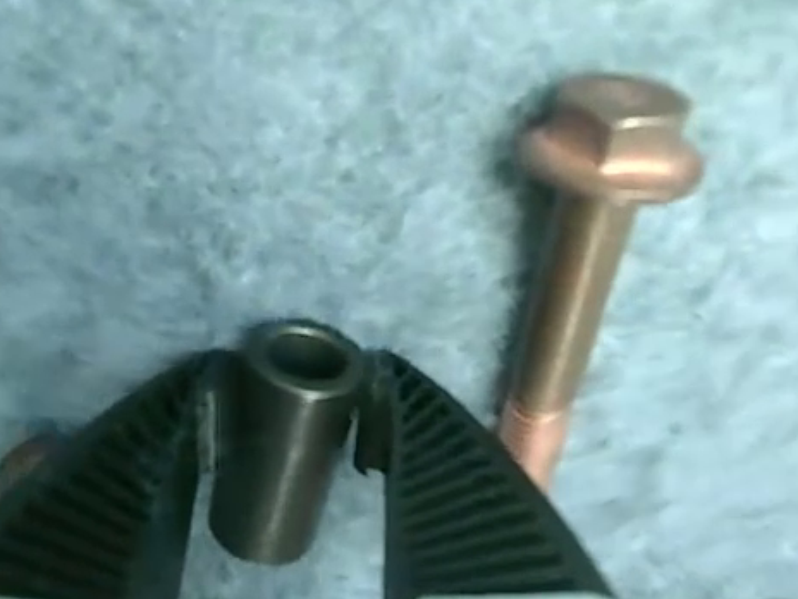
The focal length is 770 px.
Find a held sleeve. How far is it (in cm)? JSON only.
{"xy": [298, 432], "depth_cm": 10.7}
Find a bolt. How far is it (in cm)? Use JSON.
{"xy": [590, 262], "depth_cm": 9.6}
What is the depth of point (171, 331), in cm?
11.7
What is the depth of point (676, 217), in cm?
10.5
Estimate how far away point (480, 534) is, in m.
0.086
